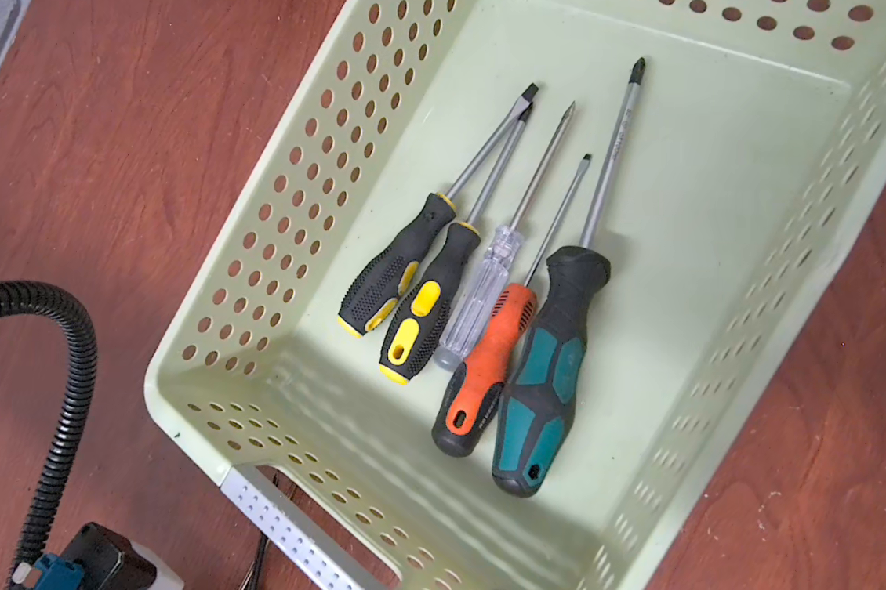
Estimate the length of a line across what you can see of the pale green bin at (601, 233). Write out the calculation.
True span ≈ 21.6 cm
Endpoints: (307, 69), (794, 341)
Span in pixels = √((794 − 307)² + (341 − 69)²) = 558 px
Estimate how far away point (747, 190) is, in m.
0.243
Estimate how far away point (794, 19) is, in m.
0.228
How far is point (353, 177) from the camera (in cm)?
30.1
